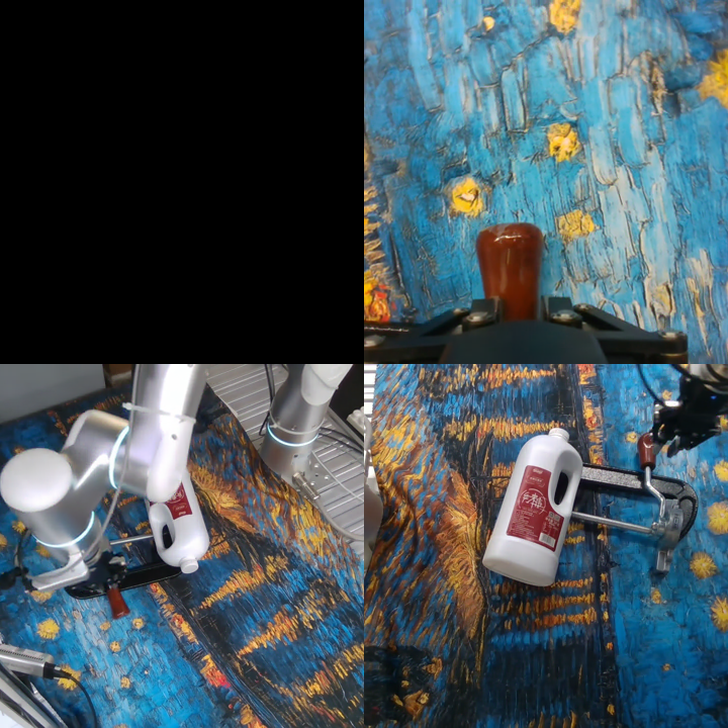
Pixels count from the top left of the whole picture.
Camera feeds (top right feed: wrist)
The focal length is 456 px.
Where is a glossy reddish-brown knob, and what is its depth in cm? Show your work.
Pixel: (508, 265)
Opposite edges: (481, 274), (540, 270)
Apparent span = sqrt((540 - 481)**2 + (274 - 270)**2) = 59 px
Actual span ~ 3.2 cm
Distance from the camera = focal length * actual span / apparent span = 456 * 3.2 / 59 = 24.7 cm
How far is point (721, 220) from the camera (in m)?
0.289
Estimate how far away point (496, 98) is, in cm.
29.5
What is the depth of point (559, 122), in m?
0.293
